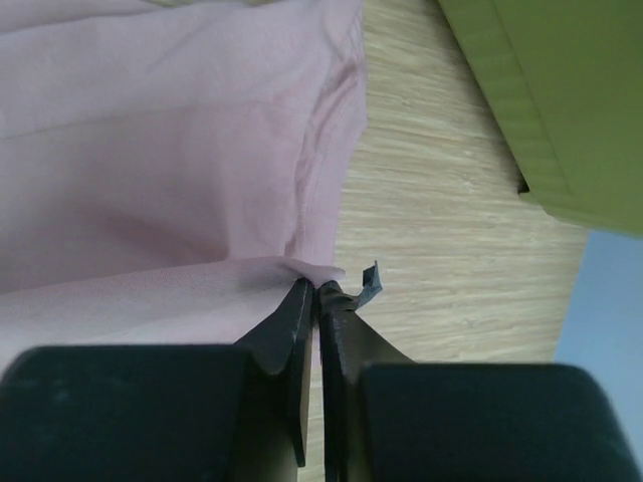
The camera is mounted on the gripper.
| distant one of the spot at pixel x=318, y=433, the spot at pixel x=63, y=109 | the spot at pixel x=318, y=433 |
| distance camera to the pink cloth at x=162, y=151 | 21.2 cm |
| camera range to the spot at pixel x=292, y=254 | 25.8 cm |
